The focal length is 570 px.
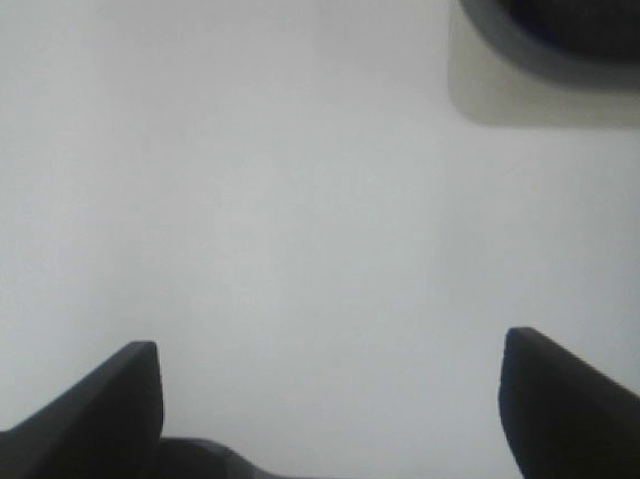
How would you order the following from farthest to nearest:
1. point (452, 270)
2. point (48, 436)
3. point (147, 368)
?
point (452, 270)
point (147, 368)
point (48, 436)

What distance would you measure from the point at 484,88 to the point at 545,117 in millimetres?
44

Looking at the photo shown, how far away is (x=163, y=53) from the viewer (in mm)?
403

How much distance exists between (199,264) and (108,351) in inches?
3.64

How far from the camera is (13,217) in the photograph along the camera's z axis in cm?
41.8

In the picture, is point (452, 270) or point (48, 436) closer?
point (48, 436)

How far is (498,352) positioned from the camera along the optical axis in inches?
14.96

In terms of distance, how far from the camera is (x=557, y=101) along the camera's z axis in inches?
14.63

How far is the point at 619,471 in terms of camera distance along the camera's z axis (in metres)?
0.079

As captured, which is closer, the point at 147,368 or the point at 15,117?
the point at 147,368

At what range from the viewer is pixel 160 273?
0.406 meters

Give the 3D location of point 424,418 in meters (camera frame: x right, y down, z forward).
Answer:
(0.071, 0.121, 0.387)

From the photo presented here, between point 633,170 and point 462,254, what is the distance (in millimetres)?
120

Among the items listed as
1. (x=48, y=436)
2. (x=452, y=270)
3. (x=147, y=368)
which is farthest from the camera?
(x=452, y=270)

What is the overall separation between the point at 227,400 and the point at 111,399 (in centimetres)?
32.1

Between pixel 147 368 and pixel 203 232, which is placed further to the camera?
pixel 203 232

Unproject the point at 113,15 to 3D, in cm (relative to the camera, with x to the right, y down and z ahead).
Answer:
(-14.7, -16.0, 40.7)

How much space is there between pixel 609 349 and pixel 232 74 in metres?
0.313

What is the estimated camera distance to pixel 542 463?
0.103 metres

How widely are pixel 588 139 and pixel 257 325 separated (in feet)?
0.832

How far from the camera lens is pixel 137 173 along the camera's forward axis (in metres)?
0.407

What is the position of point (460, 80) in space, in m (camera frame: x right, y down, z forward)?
(0.094, -0.106, 0.379)

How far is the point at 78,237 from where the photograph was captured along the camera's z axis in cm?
41.3
